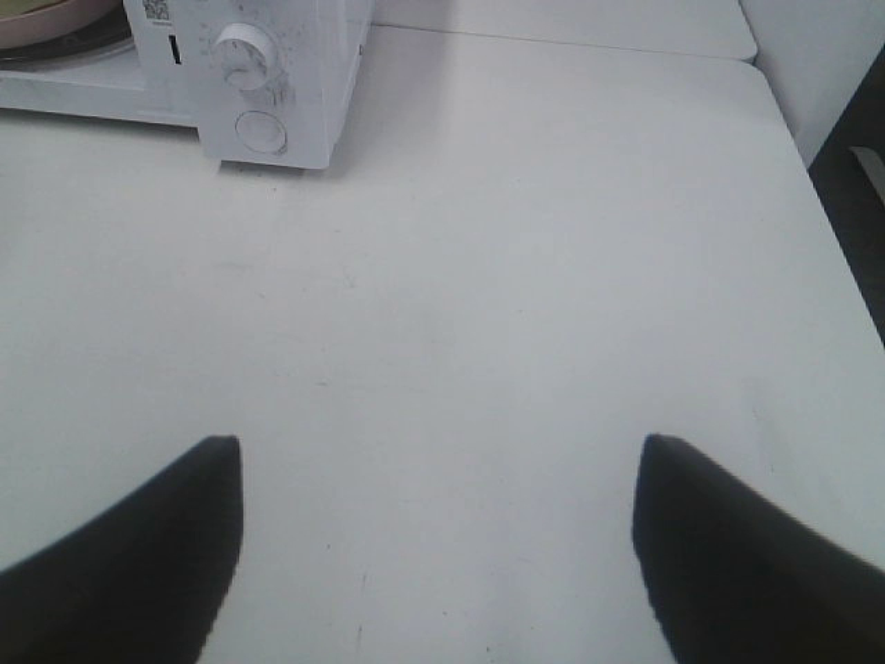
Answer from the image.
Using the camera on the wrist, should the hand be nudged up or down to point right at the round button seen at x=259, y=130? Up.
What's the distance to the round button seen at x=259, y=130 from the camera position? Roughly is fine. 49cm.
Left or right: which way must the jaws travel to line up with the round button seen at x=259, y=130? Left.
